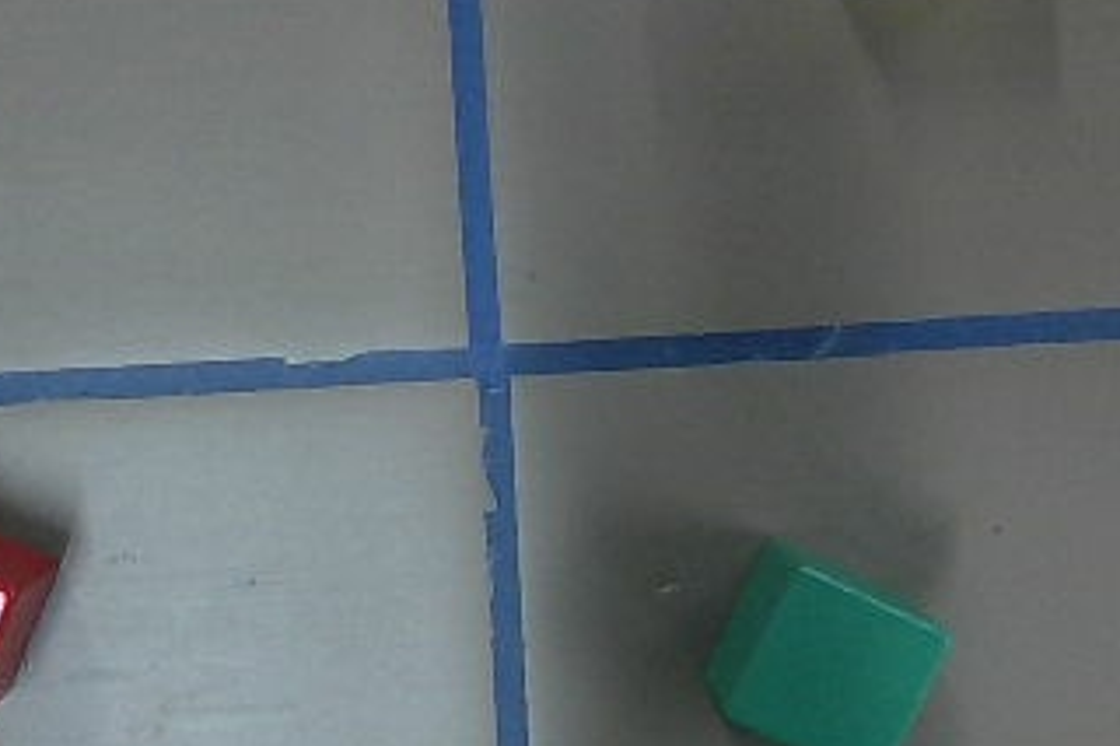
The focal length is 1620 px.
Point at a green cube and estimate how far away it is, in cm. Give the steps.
Position in the image: (827, 667)
Opposite edges: (732, 620), (920, 714)
Size in pixels = sqrt((920 - 732)^2 + (714 - 620)^2) = 210 px
Actual size: about 5.9 cm
Depth = focal length * actual size / size in pixels = 1620 * 5.9 / 210 = 45.5 cm
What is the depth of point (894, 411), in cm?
50.0
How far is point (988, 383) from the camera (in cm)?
49.9
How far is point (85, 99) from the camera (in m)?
0.494
